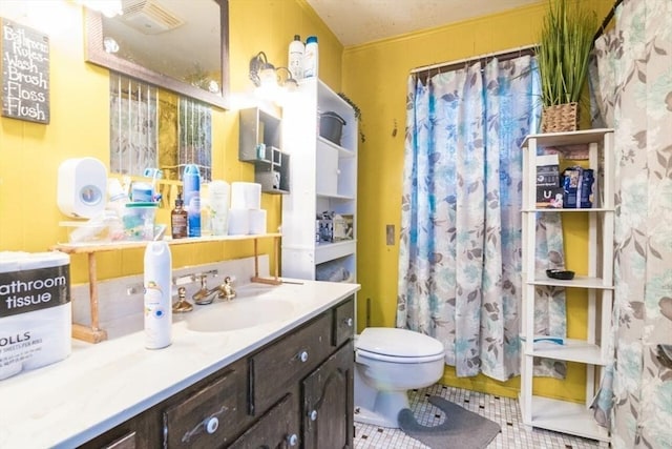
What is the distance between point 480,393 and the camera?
2.05 metres

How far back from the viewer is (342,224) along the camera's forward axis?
2.05 m

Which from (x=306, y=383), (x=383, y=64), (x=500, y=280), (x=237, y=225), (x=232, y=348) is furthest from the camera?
(x=383, y=64)

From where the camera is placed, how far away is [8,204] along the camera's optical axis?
75 cm

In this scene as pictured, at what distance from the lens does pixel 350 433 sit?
4.45ft

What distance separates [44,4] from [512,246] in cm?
222

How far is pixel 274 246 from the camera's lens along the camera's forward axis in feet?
5.41

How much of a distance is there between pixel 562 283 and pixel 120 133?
6.56 ft

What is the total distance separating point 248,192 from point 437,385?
5.87 feet

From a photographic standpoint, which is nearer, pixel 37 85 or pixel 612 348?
pixel 37 85

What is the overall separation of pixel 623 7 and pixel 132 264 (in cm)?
215

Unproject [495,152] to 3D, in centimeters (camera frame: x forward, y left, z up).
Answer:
(190, -93, 42)

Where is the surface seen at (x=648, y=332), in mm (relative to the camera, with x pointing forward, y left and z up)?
(1040, -1001, -347)

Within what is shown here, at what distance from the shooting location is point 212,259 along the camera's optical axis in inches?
50.8

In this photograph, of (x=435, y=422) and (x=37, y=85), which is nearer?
(x=37, y=85)

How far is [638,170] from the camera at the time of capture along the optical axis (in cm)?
126

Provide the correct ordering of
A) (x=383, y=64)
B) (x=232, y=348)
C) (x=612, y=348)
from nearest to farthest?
(x=232, y=348)
(x=612, y=348)
(x=383, y=64)

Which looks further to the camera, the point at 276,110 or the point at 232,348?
the point at 276,110

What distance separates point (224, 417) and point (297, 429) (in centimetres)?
36

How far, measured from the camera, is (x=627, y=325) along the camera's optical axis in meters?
1.28

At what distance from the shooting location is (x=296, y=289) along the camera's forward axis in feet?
4.37

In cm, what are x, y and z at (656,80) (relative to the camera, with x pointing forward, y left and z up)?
(104, -103, 46)

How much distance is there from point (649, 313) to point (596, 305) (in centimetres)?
87
